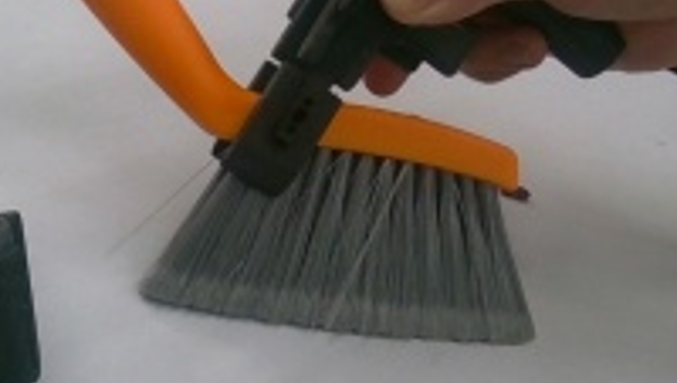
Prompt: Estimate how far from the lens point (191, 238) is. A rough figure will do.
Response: Roughly 25 cm.

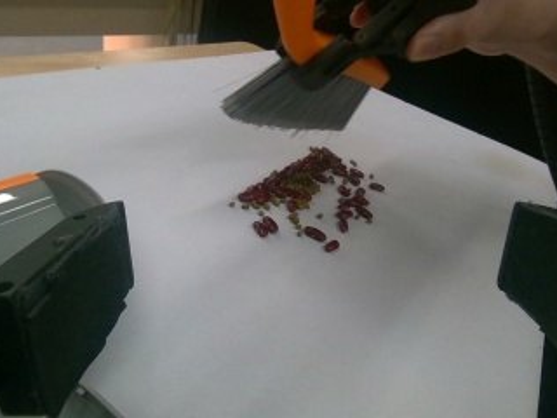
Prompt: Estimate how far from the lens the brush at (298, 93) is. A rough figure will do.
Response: Roughly 27 cm.

